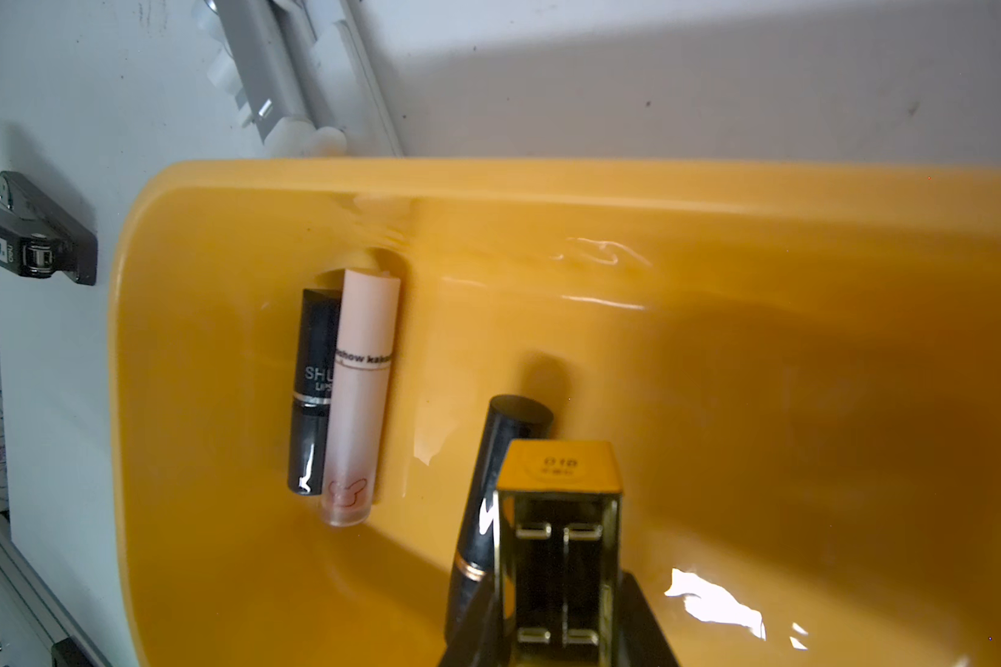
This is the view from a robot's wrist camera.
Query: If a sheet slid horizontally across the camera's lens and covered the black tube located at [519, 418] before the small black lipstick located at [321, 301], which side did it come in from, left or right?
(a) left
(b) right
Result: b
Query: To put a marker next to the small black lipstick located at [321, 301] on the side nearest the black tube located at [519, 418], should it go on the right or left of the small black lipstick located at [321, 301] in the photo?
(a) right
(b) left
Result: a
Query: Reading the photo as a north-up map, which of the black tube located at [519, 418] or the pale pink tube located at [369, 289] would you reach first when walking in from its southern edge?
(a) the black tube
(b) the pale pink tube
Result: a
